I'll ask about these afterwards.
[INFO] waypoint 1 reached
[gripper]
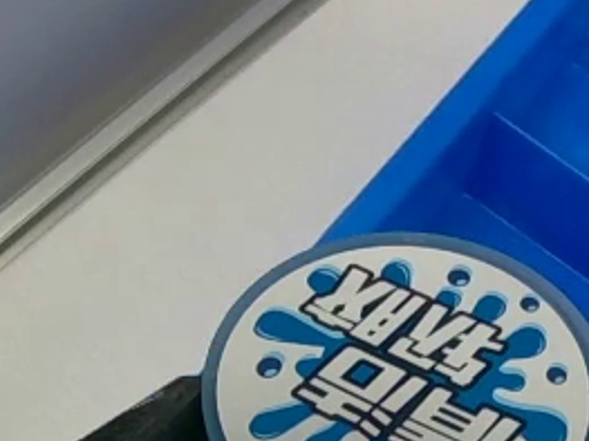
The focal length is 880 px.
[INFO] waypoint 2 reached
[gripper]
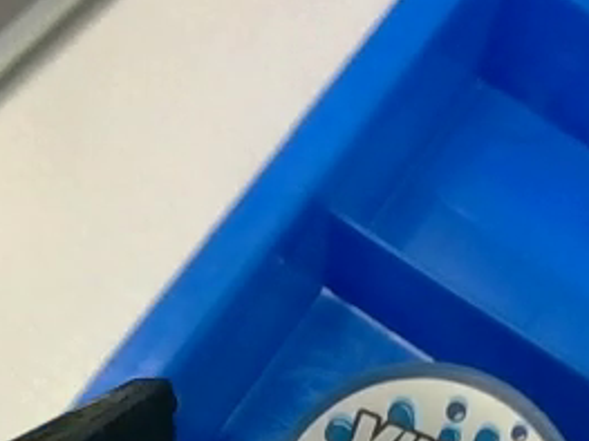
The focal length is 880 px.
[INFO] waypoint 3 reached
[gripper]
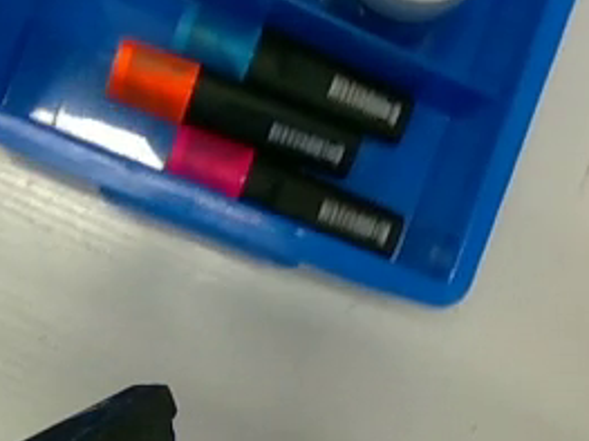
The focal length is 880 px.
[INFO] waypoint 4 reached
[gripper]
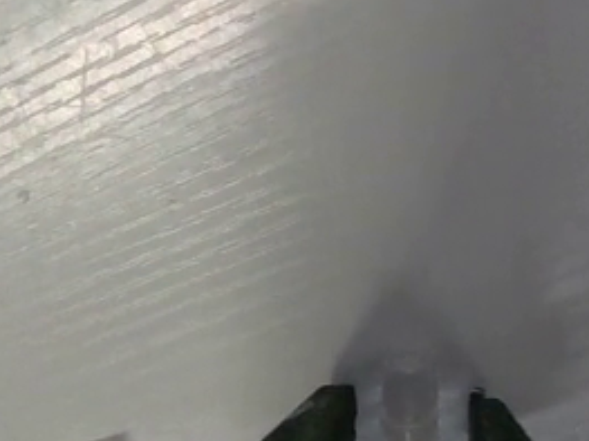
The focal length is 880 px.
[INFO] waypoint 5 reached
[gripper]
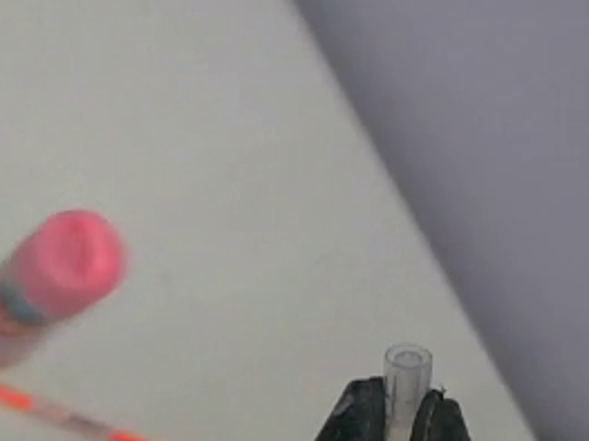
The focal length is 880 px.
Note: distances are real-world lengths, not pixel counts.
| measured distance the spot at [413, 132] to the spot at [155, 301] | 31.4 centimetres |
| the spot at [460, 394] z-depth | 74.9 centimetres |
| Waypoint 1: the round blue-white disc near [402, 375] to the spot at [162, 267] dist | 21.6 centimetres |
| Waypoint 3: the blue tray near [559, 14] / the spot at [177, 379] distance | 22.2 centimetres |
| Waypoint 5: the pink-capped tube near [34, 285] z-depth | 40.6 centimetres |
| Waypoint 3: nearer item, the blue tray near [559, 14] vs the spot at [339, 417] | the blue tray near [559, 14] |
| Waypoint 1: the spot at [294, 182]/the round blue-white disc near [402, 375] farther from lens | the spot at [294, 182] |
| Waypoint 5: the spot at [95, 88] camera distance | 63.5 centimetres |
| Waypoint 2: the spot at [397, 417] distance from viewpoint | 16.4 centimetres |
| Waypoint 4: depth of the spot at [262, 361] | 14.8 centimetres |
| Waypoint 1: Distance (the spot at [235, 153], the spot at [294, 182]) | 2.6 centimetres |
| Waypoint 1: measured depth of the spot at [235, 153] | 35.9 centimetres |
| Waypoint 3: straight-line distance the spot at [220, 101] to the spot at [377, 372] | 14.1 centimetres |
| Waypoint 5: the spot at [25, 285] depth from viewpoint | 40.8 centimetres |
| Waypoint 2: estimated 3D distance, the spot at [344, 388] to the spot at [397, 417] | 1.2 centimetres |
